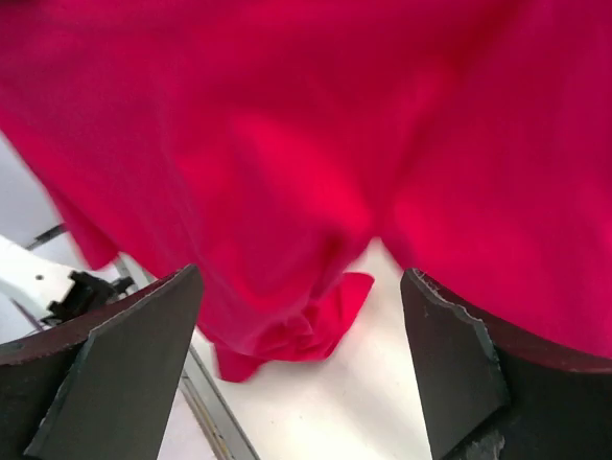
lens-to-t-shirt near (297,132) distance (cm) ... 25
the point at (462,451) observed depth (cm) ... 9
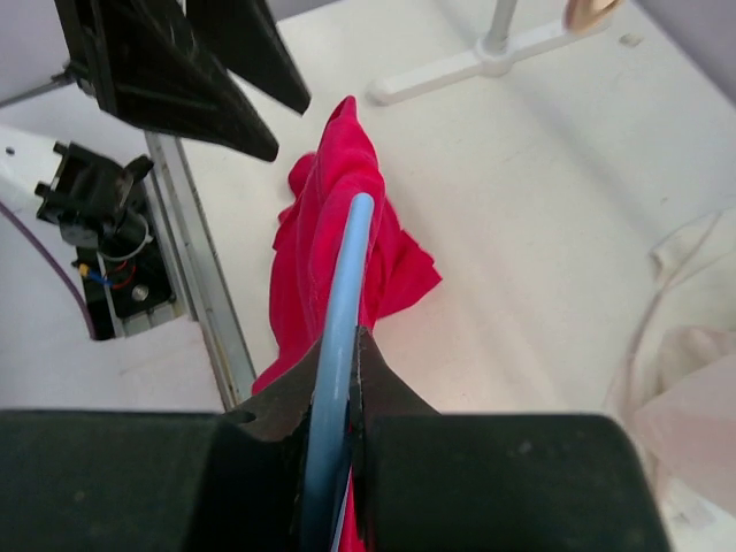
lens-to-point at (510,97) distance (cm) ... 62
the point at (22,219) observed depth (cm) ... 59
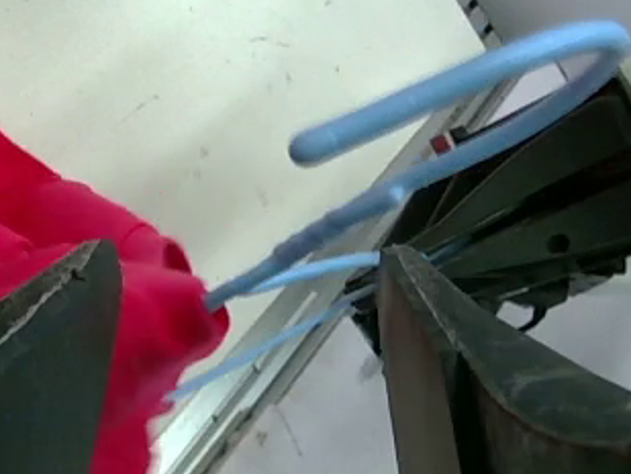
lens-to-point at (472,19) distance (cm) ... 78
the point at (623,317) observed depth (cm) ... 84
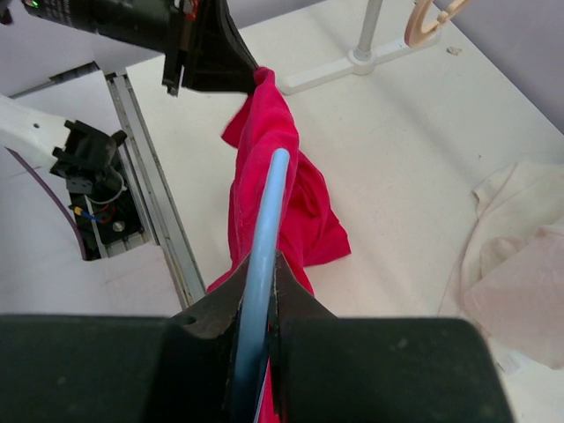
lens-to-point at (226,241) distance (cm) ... 57
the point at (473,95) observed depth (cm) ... 68
